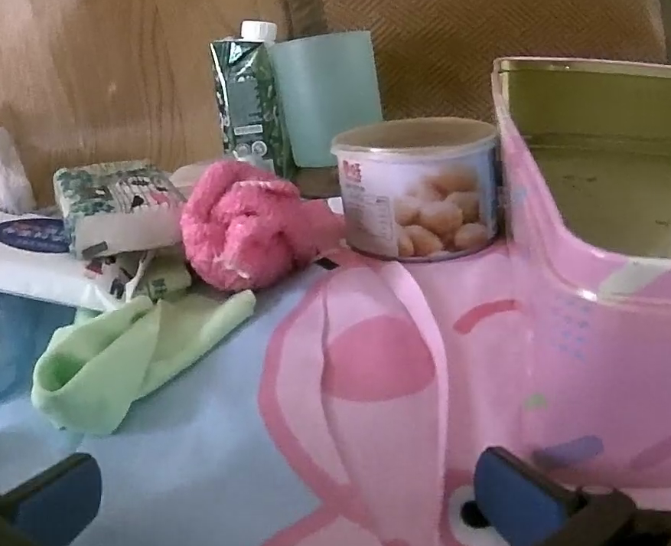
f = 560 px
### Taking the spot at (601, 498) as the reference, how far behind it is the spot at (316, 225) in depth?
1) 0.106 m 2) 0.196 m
2

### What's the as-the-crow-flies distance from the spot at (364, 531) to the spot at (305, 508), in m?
0.018 m

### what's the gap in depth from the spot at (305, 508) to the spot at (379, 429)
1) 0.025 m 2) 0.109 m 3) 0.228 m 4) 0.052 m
1

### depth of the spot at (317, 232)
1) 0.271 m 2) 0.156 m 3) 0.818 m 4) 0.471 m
1

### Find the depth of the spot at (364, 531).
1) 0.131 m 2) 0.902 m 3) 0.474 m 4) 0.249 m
1

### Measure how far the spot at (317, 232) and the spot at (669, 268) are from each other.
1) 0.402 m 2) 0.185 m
2

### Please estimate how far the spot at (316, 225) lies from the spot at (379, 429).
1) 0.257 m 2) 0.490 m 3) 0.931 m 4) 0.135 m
4

